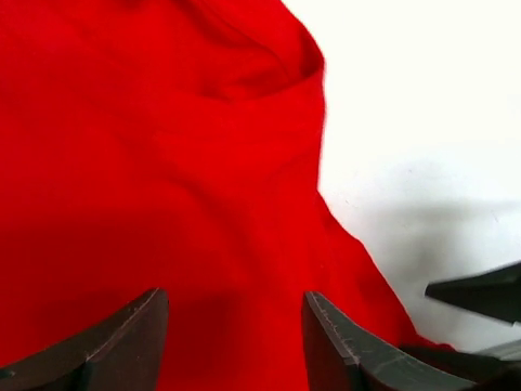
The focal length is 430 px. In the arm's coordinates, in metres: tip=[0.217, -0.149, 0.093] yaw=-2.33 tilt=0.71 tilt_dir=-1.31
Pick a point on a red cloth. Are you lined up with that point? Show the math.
Red cloth: at (115, 142)
Going straight down, the gripper lands at: (188, 256)
Offset right in the picture ≈ -0.028 m
Offset up in the picture ≈ 0.051 m
Picture right, in the arm's axes = (cos(yaw), sin(yaw)) = (cos(-2.33), sin(-2.33)) = (-0.688, -0.725)
Picture up, in the arm's axes = (-sin(yaw), cos(yaw)) = (0.725, -0.688)
Move = offset right × picture right + offset up × picture up = -0.028 × (-0.688, -0.725) + 0.051 × (0.725, -0.688) = (0.056, -0.015) m
New position = tip + move = (0.217, -0.149) + (0.056, -0.015) = (0.273, -0.164) m
Length of the move = √(0.056² + (-0.015)²) = 0.058 m
Lined up (within 0.02 m)? 0.058 ≥ 0.02, so no
